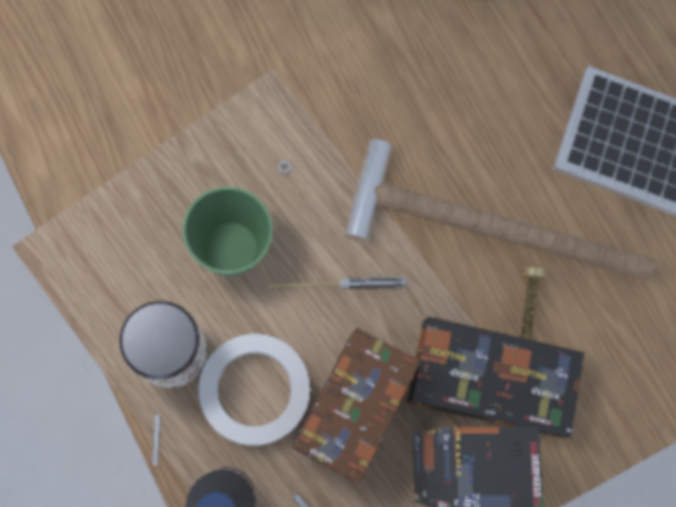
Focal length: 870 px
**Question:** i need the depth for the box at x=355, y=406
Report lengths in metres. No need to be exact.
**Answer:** It's roughly 0.83m from the lens.

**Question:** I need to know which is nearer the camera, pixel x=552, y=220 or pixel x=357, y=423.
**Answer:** Closer: pixel x=357, y=423

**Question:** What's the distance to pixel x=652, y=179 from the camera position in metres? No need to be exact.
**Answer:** Depth: 0.98m.

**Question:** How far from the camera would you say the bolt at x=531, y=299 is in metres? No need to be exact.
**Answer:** Roughly 0.93m.

